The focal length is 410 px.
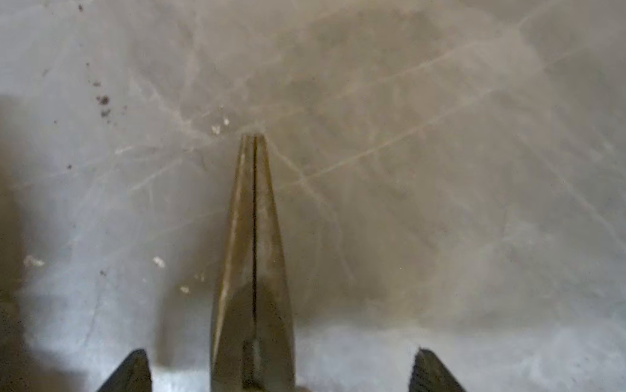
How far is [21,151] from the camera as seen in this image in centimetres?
8.6

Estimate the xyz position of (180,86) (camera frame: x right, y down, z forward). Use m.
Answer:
(-0.031, -0.024, 0.090)

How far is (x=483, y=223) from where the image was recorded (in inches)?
4.44

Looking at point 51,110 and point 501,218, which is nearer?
point 51,110

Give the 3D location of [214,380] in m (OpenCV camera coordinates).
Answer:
(-0.022, 0.036, 0.091)

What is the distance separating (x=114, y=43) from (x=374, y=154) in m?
0.067

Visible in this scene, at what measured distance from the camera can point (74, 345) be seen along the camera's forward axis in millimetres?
98

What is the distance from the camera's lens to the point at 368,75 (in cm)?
9.8

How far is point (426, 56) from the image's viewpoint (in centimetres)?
10.0

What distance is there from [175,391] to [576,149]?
0.119 meters

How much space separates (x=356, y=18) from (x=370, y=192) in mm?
40

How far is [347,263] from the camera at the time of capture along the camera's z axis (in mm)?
108

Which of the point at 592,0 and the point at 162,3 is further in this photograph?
the point at 592,0

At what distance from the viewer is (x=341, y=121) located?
10.0 centimetres

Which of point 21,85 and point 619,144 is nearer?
point 21,85

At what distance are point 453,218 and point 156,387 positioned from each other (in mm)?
85

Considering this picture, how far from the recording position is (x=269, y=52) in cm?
9.3

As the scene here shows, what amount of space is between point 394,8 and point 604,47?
5.6 cm

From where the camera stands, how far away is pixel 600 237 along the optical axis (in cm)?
12.0

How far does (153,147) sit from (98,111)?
0.048ft

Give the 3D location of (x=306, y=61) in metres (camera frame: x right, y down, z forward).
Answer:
(-0.002, -0.030, 0.095)
